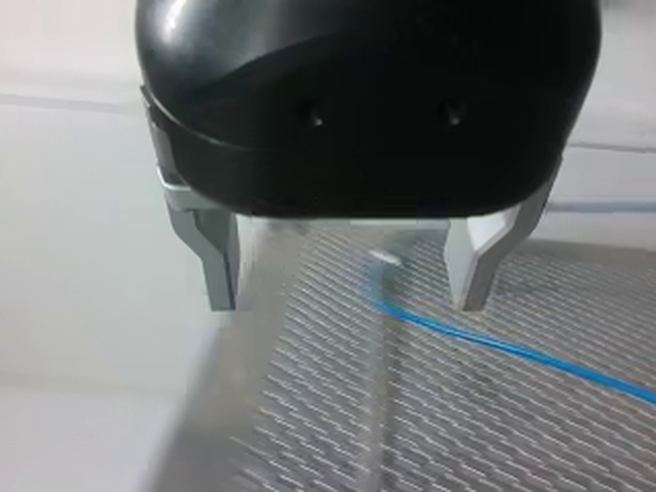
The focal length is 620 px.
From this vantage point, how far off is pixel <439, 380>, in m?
0.48 m
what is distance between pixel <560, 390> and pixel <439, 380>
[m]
0.09 m
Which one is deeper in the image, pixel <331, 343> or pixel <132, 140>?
pixel <132, 140>
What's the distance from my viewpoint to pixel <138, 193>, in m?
1.29 m
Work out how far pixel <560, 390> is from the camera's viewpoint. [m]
0.48 m
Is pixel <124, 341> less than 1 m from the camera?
no
